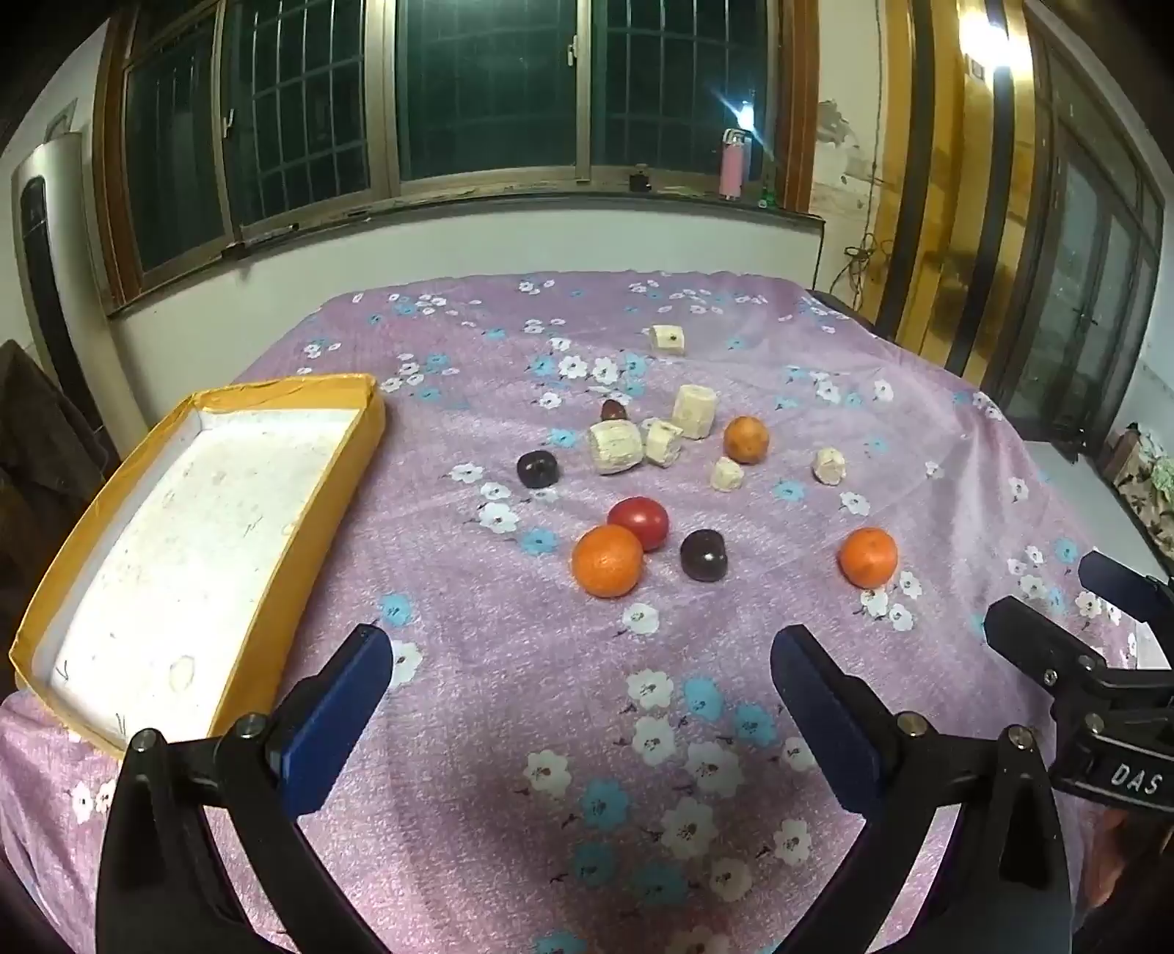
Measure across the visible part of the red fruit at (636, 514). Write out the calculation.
Physical size ≈ 2.9 cm
Endpoints: (620, 502), (665, 537)
Apparent size = √((665 - 620)² + (537 - 502)²) = 57 px
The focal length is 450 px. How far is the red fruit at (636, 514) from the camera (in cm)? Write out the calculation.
Depth = focal length × physical size / apparent size = 450 × 2.9 / 57 = 22.9 cm
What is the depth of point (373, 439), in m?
0.30
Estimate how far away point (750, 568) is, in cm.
22.9
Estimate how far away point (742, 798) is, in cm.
13.9
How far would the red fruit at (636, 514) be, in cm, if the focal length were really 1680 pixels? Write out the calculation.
Depth = focal length × physical size / apparent size = 1680 × 2.9 / 57 = 85.5 cm
